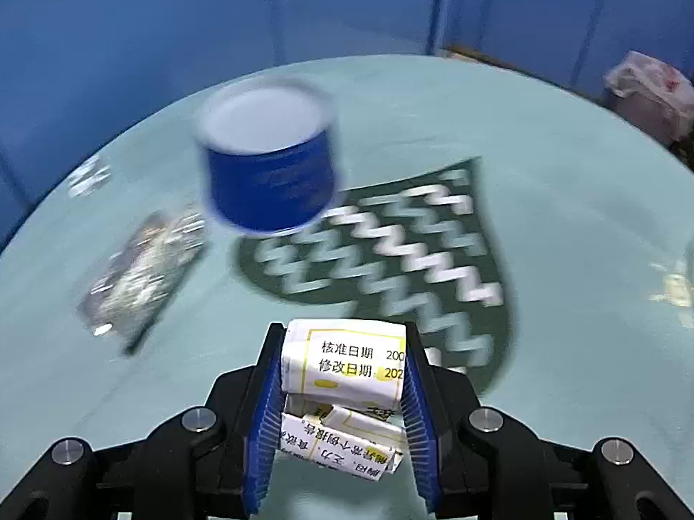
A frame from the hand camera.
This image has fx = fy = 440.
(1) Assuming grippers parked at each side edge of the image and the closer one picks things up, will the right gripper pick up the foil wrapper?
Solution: no
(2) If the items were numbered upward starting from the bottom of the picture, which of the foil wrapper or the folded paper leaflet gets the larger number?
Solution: the foil wrapper
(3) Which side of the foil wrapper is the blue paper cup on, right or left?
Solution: right
